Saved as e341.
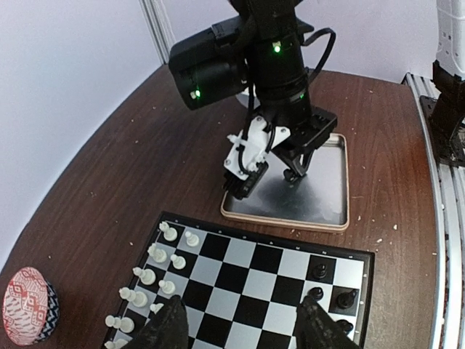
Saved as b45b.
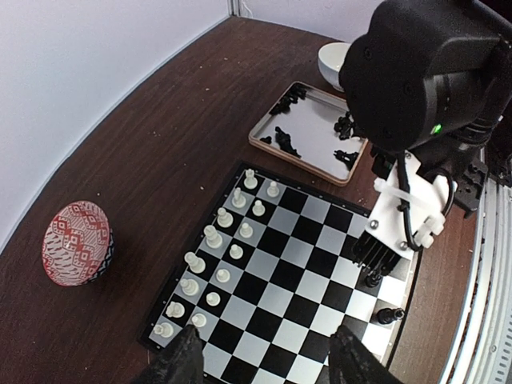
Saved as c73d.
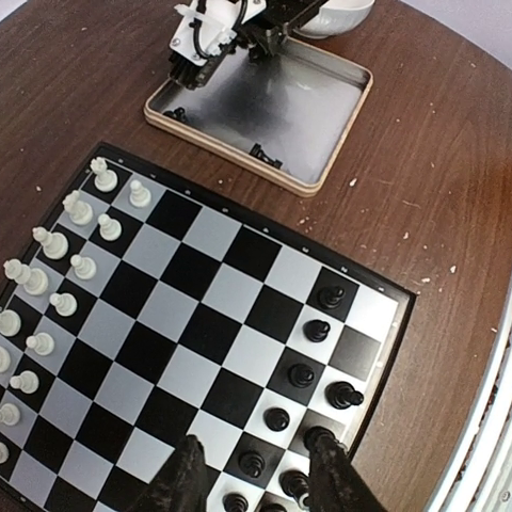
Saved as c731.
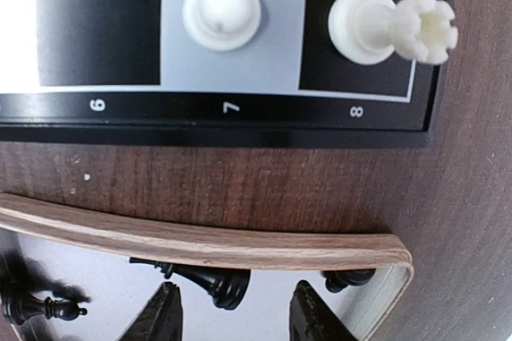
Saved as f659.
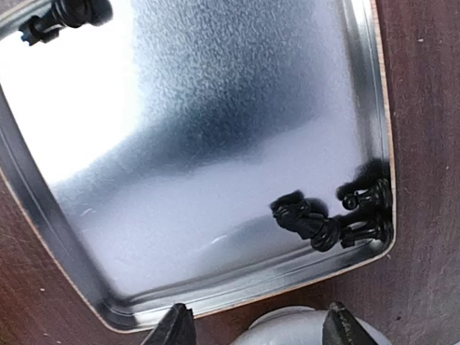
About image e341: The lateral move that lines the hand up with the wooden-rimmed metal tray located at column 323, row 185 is twelve centimetres right.
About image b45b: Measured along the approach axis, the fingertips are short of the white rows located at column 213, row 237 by nineteen centimetres.
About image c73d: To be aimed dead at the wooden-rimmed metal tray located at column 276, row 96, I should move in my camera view up.
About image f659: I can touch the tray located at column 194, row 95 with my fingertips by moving three centimetres left, six centimetres up and six centimetres forward.
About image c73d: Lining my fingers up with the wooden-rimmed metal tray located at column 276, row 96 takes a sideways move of two centimetres right.
